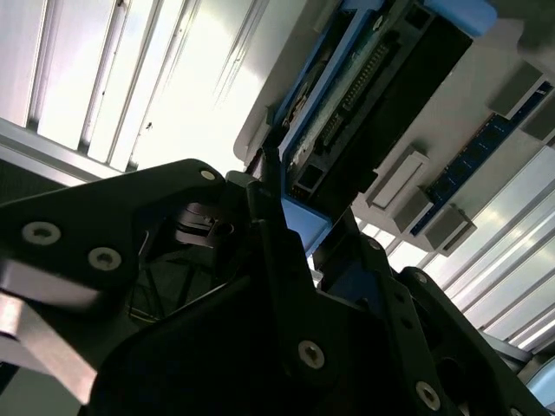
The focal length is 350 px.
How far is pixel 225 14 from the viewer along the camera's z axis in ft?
0.75

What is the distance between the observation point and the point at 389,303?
0.293ft

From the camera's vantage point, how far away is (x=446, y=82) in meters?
0.24

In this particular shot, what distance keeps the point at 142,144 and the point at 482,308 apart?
14.76 inches

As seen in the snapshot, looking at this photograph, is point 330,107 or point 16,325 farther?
point 330,107

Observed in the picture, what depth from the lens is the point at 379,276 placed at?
0.10 m

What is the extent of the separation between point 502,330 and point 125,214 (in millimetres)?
439

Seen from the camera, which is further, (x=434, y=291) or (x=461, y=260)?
(x=461, y=260)

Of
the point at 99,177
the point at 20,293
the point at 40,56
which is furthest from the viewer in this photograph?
the point at 99,177

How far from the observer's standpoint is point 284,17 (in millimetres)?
228

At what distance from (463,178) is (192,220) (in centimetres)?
22.2

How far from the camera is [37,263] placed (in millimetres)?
58

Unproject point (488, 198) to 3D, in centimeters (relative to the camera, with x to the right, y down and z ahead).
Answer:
(18.2, -0.7, 29.1)

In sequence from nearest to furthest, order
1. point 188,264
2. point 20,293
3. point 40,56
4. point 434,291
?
point 20,293, point 434,291, point 40,56, point 188,264

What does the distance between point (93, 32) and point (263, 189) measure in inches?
8.03

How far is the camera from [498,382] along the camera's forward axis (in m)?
0.08

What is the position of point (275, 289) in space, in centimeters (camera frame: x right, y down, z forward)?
(0.0, 1.8, 7.4)

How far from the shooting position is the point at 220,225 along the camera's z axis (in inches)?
4.37

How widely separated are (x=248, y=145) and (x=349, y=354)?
0.21 m

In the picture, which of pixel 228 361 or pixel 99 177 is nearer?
pixel 228 361

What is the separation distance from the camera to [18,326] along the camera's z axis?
63 mm

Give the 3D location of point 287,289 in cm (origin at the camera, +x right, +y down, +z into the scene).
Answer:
(0.3, 1.8, 7.6)

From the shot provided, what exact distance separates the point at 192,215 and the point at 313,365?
0.193ft
